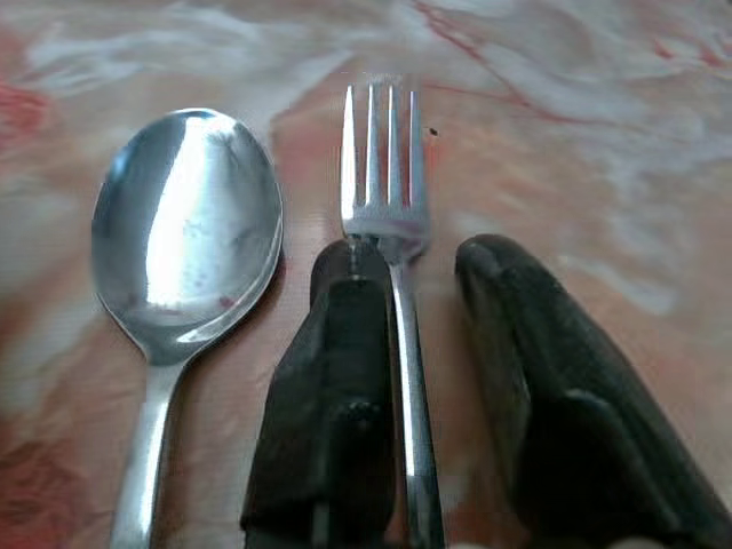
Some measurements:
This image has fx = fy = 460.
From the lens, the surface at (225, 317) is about 96 millimeters away.
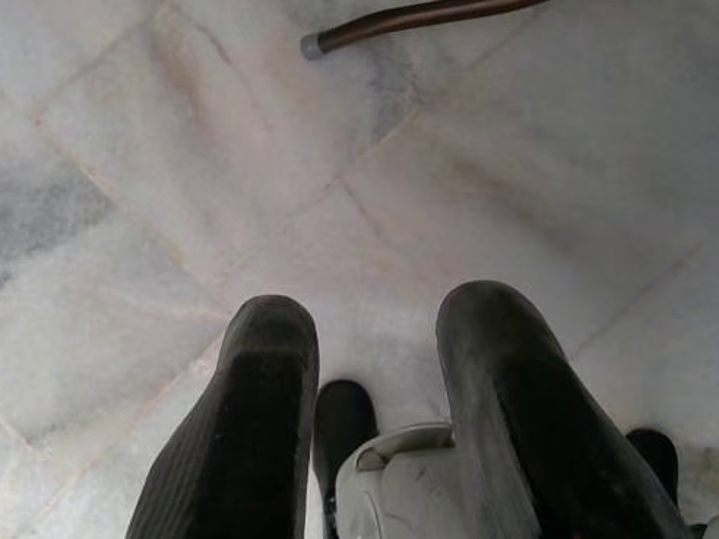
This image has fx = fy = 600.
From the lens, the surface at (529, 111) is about 696 millimeters away.
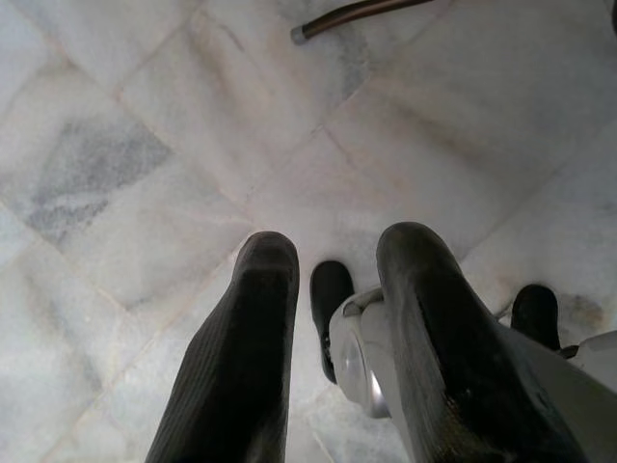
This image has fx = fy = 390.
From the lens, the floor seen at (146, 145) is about 646 millimeters away.
